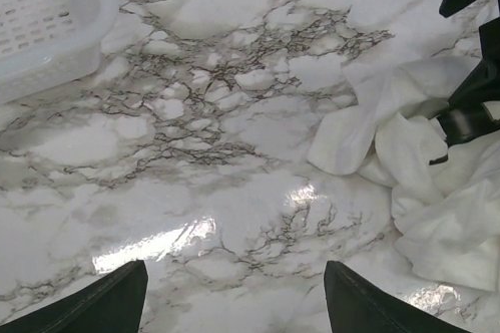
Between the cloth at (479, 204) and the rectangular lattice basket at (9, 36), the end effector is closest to the cloth.
